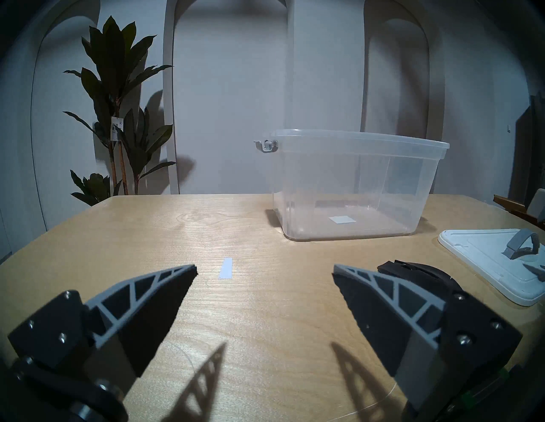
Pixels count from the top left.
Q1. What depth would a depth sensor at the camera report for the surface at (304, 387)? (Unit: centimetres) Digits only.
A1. 12.0

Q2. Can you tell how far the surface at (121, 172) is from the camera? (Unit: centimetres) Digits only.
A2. 111.5

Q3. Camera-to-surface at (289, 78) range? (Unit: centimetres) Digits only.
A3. 131.4

